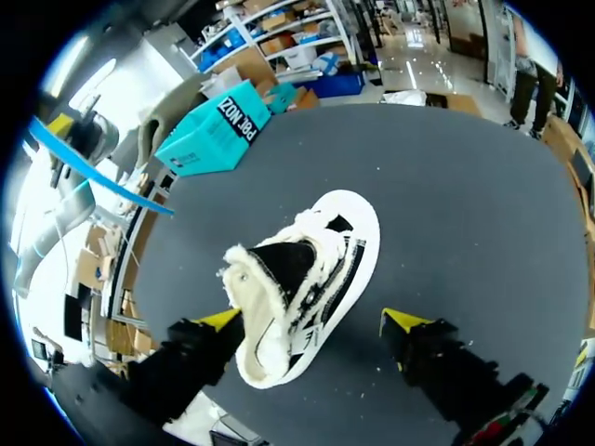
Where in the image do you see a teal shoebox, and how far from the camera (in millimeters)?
[209,129], 338 millimeters

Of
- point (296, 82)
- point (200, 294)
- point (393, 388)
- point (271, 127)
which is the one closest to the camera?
point (393, 388)

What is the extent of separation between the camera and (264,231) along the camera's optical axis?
31.4 cm

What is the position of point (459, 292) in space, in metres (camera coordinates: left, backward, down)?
(-0.174, -0.173, 0.064)

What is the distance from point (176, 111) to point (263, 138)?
1521 millimetres

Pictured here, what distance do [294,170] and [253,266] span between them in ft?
0.86

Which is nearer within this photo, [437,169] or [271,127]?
[437,169]

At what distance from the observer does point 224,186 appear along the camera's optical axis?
1.386ft

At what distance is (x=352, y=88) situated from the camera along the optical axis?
1.64m

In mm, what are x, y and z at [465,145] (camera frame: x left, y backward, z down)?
(-277, -237, -165)

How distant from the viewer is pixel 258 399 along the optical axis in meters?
0.20

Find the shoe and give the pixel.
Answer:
(302, 274)

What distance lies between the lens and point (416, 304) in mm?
190

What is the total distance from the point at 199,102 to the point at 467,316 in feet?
7.18

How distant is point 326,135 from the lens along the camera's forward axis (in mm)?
363

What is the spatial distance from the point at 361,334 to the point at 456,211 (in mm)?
202

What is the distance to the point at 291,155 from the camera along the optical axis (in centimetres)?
37.3

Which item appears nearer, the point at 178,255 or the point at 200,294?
the point at 200,294

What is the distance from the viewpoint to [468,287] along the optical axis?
0.17 meters
